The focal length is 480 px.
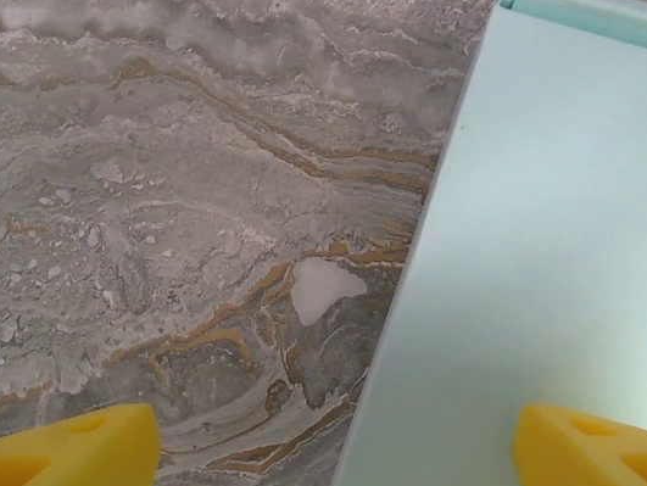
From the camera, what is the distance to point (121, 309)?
0.144m

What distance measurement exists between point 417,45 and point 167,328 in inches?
4.50

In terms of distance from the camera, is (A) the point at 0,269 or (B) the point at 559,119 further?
(A) the point at 0,269

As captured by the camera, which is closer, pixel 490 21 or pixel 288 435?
pixel 490 21

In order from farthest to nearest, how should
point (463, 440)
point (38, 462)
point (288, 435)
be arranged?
point (288, 435) > point (463, 440) > point (38, 462)

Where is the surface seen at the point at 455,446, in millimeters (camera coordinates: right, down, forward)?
(27, 41, 96)

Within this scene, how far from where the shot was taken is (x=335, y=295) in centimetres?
14.0

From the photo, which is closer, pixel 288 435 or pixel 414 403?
pixel 414 403

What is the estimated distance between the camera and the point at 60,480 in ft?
0.207

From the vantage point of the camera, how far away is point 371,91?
146 mm

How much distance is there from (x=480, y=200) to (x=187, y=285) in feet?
0.290

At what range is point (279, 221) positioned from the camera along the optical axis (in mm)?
144

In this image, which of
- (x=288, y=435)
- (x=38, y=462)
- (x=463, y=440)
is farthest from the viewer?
(x=288, y=435)

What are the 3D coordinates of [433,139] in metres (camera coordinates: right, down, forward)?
(0.033, -0.031, 0.143)

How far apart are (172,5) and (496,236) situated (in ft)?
0.415

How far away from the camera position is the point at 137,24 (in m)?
0.155

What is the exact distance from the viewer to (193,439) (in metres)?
0.138

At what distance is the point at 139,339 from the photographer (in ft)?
0.467

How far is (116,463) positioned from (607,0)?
13.0cm

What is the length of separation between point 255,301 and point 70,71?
9.6cm

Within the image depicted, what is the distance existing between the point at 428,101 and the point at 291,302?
0.239 feet

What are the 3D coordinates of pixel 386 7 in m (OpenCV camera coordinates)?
(0.020, -0.073, 0.149)

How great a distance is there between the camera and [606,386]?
95 millimetres
